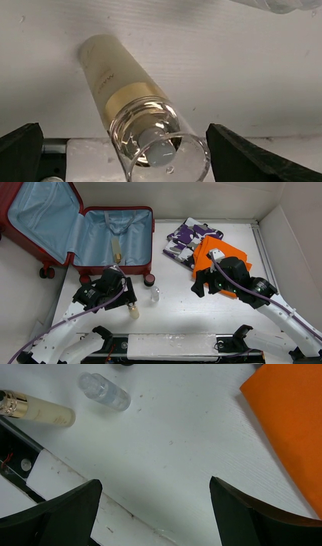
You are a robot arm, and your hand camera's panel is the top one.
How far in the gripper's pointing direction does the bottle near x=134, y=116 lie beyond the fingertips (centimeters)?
The bottle near x=134, y=116: 0.6 centimeters.
